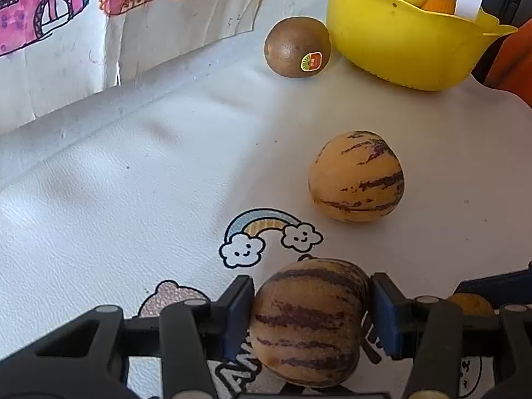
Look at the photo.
The striped fruit at (356, 176) and the yellow bowl at (402, 43) sit about 0.20 m from each other.
The width across the striped fruit at (356, 176) works out to 0.05 m.
Between the striped fruit at (356, 176) and the yellow bowl at (402, 43), the one closer to the camera is the striped fruit.
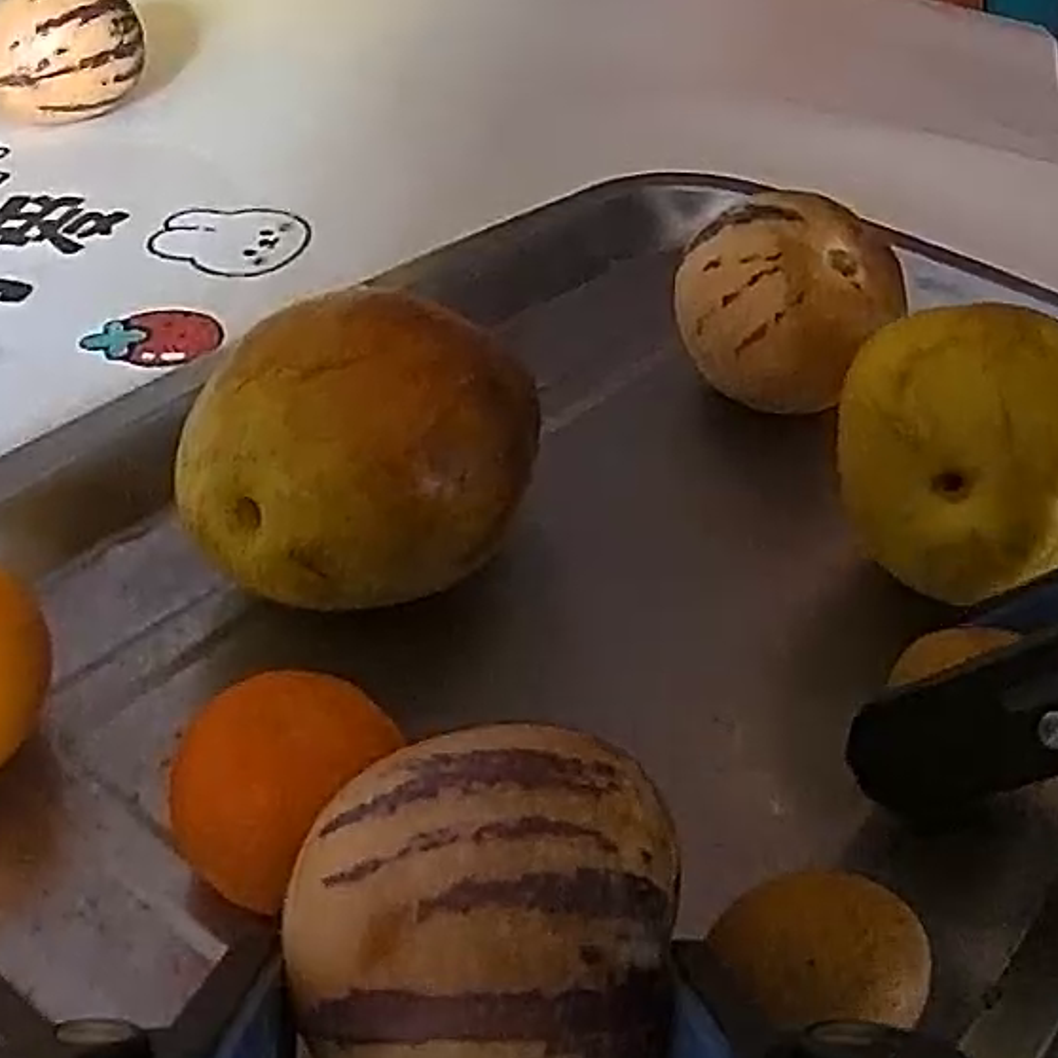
The large striped fruit at (482, 899) and the metal tray at (683, 600) sit about 0.13 m from each other.
The width across the brown fruit at (357, 456) works out to 0.05 m.
Between the large striped fruit at (482, 899) and the metal tray at (683, 600), the one closer to the camera is the large striped fruit.
